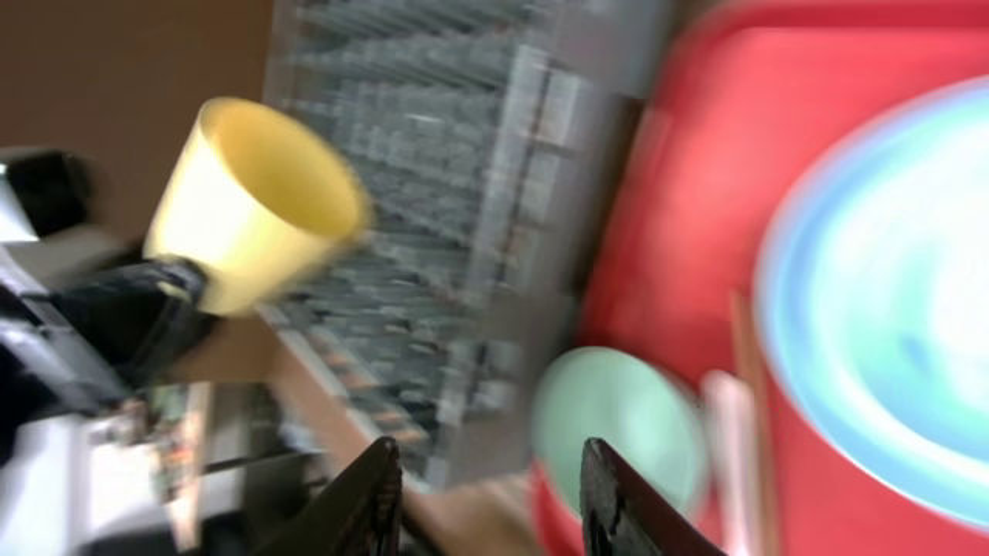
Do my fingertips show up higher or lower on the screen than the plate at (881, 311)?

Lower

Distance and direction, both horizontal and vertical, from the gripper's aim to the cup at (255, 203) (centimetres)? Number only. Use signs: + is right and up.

[-9, 2]

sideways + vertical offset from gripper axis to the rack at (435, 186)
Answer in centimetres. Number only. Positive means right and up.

[-6, -6]

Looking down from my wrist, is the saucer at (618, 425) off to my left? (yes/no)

No

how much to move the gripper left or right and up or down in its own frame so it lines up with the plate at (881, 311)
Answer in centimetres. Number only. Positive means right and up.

[19, -5]

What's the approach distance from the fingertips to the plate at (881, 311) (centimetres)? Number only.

15

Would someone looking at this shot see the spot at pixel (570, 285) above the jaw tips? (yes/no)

Yes

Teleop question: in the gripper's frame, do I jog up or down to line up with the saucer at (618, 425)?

down

